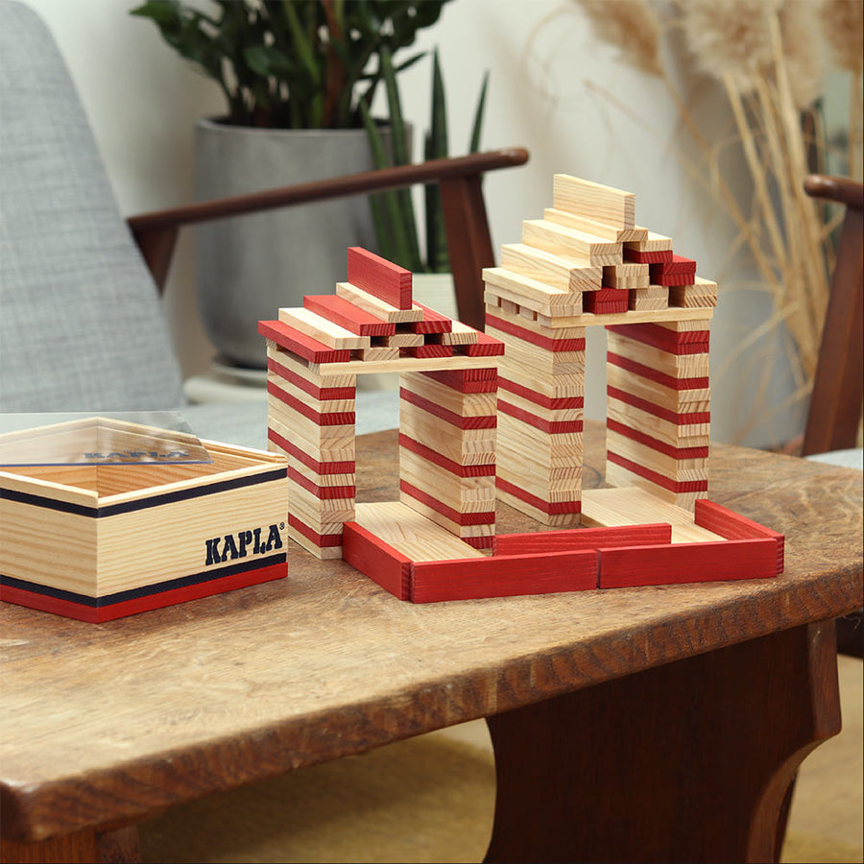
dist the wooden chair armrest at <366, 182> to the natural wood block at <593, 201> - 2.7 ft.
the point at <681, 546> vs the wooden chair armrest at <366, 182> closest - The point at <681, 546>.
the point at <317, 107> vs the block tower at <638, 353> closest - The block tower at <638, 353>.
the red wooden block at <503, 576> distance to camera - 4.3 ft.
